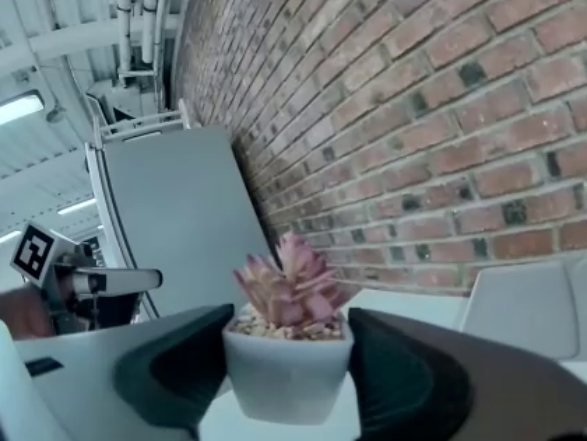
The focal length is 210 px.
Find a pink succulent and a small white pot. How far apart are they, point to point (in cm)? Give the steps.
Pink succulent: at (296, 291), depth ~ 8.1 cm
Small white pot: at (284, 381), depth ~ 7.0 cm
Offset across the image ~ 3.7 cm
Depth offset = 8.1 - 7.0 = 1.1 cm
Distance = sqrt(offset across the image**2 + depth offset**2) = sqrt(3.7**2 + 1.1**2) = 3.9 cm
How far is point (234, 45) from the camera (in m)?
0.739
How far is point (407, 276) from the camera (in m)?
0.463
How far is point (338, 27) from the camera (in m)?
0.392
